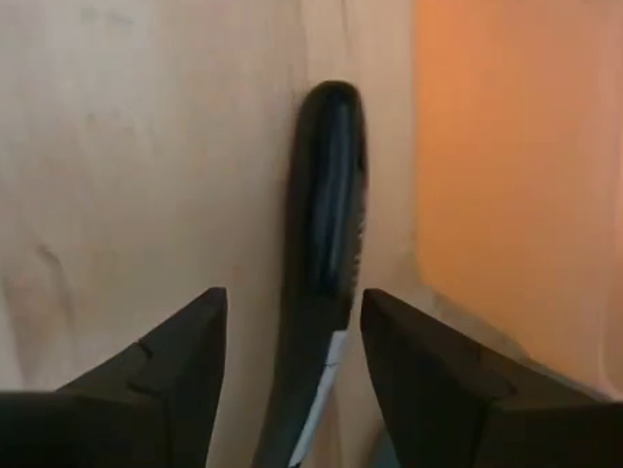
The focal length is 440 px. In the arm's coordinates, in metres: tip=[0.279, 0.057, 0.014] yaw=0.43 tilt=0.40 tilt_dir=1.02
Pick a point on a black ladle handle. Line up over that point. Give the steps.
Black ladle handle: at (325, 242)
Going straight down, the gripper lands at: (277, 288)
Gap right in the picture: about 0.011 m
Gap up in the picture: about 0.014 m
Picture right, in the arm's axes = (cos(yaw), sin(yaw)) = (cos(0.43), sin(0.43)) = (0.909, 0.417)
Picture up, in the arm's axes = (-sin(yaw), cos(yaw)) = (-0.417, 0.909)
Move = gap right * picture right + gap up * picture up = 0.011 * (0.909, 0.417) + 0.014 * (-0.417, 0.909) = (0.004, 0.017) m
Goal = tip + move = (0.279, 0.057) + (0.004, 0.017) = (0.283, 0.074) m
Length of the move = sqrt(0.004^2 + 0.017^2) = 0.017 m
Lined up before the move (within 0.02 m)? 0.017 < 0.02, so yes
